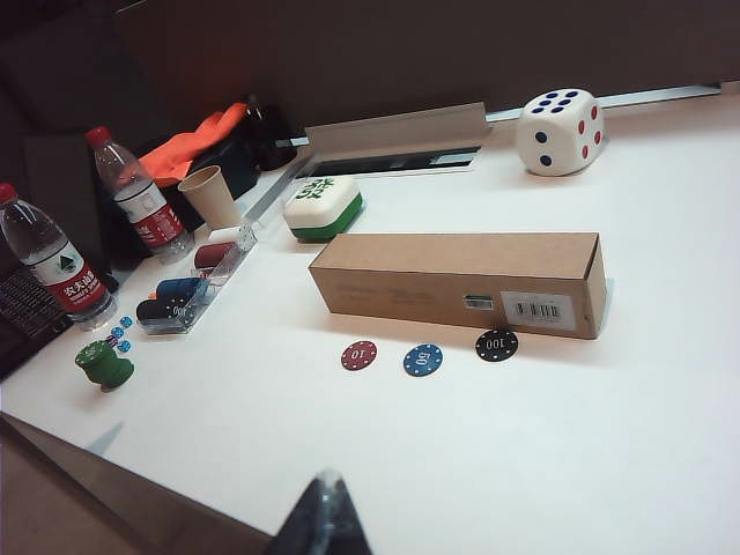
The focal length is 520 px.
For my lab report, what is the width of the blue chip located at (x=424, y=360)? 3.7 cm
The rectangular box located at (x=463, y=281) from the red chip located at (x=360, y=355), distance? 13.5 cm
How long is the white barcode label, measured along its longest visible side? 5.9 cm
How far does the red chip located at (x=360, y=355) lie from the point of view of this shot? 53.6 cm
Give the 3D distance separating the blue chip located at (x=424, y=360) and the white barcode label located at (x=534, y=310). 11.1 cm
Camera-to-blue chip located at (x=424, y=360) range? 49.7 cm
